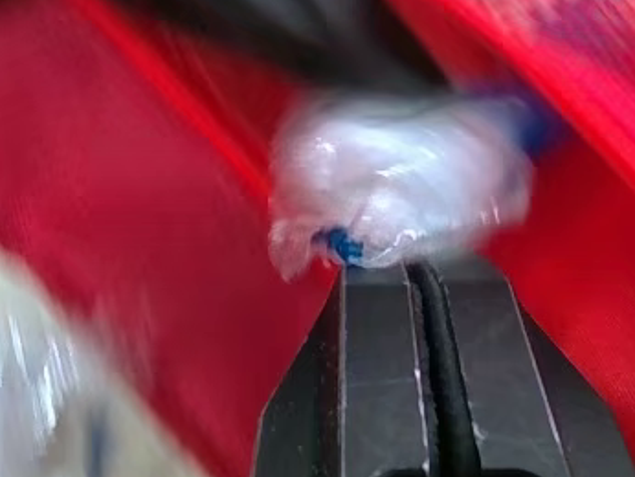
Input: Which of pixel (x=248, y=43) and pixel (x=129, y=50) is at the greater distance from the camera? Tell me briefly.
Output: Probably pixel (x=129, y=50).
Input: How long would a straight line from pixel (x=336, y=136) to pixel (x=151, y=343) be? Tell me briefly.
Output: About 47 millimeters, straight-line.
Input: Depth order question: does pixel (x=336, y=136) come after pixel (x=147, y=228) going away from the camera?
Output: no
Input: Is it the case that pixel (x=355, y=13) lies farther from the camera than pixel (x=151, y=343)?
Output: no
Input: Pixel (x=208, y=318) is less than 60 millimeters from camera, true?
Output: no
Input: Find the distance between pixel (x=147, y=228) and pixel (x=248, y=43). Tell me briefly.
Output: Around 43 millimeters.
